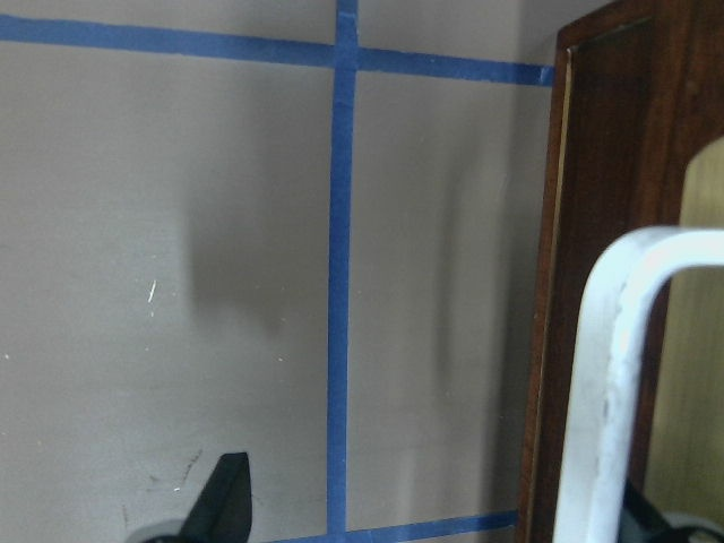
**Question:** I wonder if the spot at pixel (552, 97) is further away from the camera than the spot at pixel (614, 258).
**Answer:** yes

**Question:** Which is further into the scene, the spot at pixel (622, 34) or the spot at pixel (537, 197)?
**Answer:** spot at pixel (537, 197)

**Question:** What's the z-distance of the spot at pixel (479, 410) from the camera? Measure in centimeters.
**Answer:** 29.9

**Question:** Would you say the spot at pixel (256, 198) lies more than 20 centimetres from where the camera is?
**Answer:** yes

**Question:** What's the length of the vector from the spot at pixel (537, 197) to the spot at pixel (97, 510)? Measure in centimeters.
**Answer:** 27.3

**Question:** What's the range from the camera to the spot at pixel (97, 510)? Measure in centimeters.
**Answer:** 25.9

